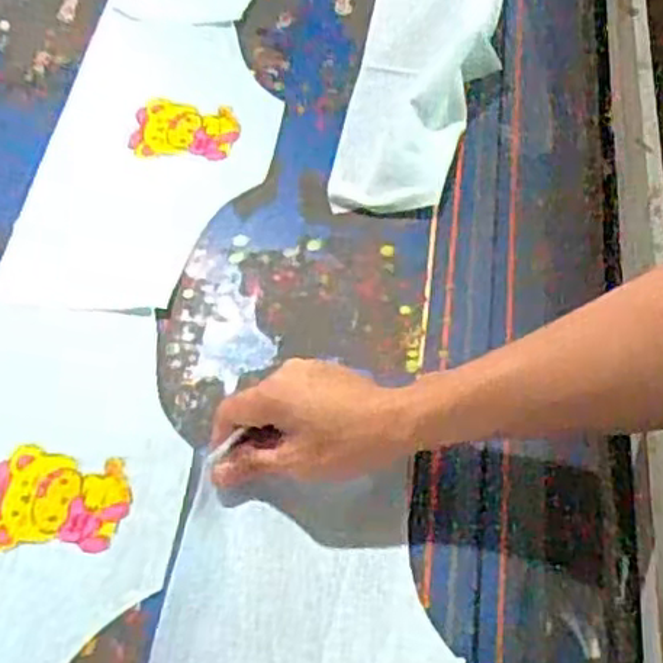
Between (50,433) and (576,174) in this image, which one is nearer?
(50,433)

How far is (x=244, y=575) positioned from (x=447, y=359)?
198 mm

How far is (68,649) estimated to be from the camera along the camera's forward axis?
0.537m

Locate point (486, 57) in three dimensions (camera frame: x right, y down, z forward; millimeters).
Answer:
(139, -243, 737)

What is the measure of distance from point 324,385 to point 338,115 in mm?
304

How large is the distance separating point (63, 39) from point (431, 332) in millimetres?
451

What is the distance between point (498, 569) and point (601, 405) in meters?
0.134

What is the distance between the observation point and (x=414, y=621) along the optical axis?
0.521 m

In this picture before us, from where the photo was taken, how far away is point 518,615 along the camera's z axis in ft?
1.720

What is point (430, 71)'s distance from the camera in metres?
0.747

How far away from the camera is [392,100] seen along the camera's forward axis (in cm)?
73.0

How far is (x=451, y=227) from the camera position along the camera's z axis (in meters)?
0.673

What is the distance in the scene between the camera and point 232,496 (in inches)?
21.86

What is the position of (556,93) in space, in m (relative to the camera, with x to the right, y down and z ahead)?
(0.202, -0.213, 0.734)

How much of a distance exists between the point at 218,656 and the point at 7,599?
134 mm

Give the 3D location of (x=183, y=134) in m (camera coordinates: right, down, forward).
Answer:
(-0.117, -0.164, 0.731)

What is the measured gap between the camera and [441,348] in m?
0.616

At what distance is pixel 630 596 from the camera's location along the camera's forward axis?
0.514m

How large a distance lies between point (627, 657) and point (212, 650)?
244 millimetres
